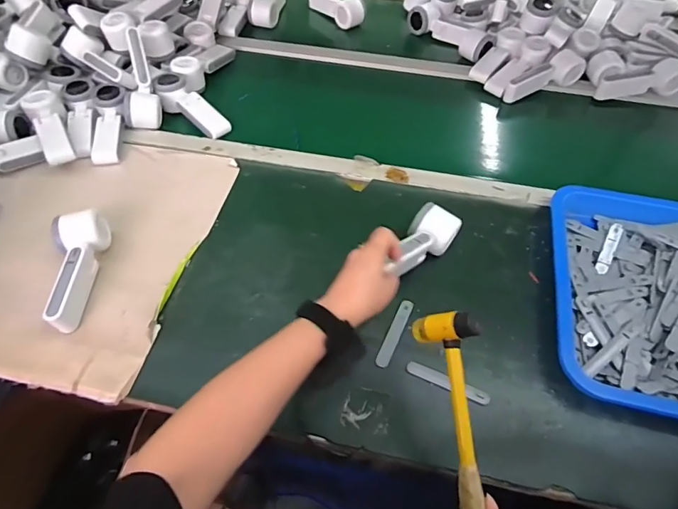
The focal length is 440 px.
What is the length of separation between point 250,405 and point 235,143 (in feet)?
1.639

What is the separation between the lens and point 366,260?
0.479m

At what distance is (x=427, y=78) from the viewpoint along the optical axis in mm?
923

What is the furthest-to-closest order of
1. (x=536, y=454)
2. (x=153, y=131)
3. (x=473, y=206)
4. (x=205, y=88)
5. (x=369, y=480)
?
(x=369, y=480) → (x=205, y=88) → (x=153, y=131) → (x=473, y=206) → (x=536, y=454)

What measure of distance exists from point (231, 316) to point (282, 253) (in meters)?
0.117

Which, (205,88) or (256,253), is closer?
(256,253)

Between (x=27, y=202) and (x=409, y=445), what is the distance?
2.054 feet

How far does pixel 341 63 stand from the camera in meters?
0.916

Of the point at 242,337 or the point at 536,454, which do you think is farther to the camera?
the point at 242,337

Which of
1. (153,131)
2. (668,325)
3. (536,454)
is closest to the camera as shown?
(536,454)

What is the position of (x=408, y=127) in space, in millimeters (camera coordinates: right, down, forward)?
(155, -282, 978)

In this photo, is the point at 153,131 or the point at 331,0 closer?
the point at 153,131

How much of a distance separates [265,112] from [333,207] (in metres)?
0.363

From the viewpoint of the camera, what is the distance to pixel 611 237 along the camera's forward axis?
2.002 feet

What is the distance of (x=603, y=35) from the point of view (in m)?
0.918

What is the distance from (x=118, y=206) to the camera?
2.099ft

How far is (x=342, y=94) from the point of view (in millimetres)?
933

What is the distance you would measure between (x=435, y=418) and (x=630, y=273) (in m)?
0.327

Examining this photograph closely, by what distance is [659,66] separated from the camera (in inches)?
33.84

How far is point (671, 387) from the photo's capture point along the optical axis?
48.0 centimetres

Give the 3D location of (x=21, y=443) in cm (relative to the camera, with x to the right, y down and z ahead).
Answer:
(-60.3, 35.9, 81.7)

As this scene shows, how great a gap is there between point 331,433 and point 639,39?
3.313ft

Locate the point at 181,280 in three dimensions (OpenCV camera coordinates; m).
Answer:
(-0.211, 0.034, 0.581)
